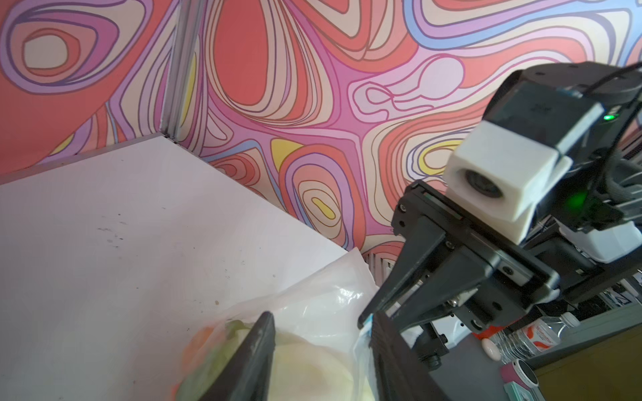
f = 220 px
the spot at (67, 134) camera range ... 44.8 centimeters.
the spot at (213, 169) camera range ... 64.5 centimeters.
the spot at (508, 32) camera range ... 45.5 centimeters.
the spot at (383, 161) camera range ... 61.2 centimeters.
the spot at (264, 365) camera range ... 8.2 centimeters.
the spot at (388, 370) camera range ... 7.4 centimeters.
